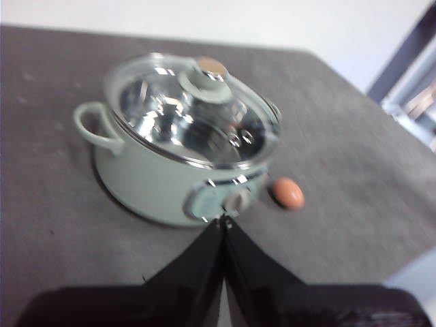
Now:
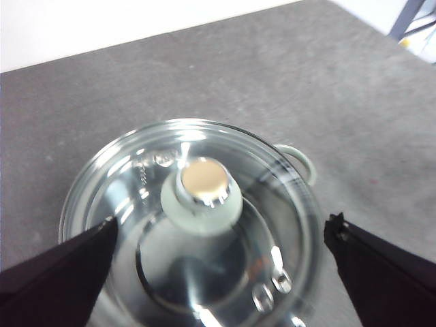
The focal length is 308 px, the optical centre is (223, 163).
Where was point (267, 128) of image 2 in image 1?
hidden
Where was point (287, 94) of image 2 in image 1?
[269, 98]
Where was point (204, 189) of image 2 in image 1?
[210, 70]
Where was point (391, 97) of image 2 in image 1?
[348, 120]
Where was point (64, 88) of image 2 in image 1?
[97, 49]
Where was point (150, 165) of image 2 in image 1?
[166, 78]
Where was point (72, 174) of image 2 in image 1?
[94, 99]
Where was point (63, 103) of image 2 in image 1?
[95, 57]
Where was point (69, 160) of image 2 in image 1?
[93, 90]
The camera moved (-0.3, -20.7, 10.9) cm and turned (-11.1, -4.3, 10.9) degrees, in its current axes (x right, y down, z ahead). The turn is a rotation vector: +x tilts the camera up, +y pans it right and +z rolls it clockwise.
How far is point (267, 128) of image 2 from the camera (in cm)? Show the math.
In image 1: hidden, so can't triangulate
Estimated depth ≈ 57.9 cm
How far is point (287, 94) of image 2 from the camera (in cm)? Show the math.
In image 1: (269, 98)
Lens distortion: small
With the camera's turn undone = (269, 98) rotated by (11.1, 4.3, -10.9) degrees = (277, 20)
Parallax in y = 20 - 94 = -74 px
Pixels from centre = 20 - 163 = -143 px
Depth = (focal length * move down - pixels from centre * move ahead) / parallax = (308 * (-20.7) - (-143) * 10.9) / (-74) = (-6375.6 - (-1558.7)) / (-74) = -4816.9 / (-74) = 65.1 cm
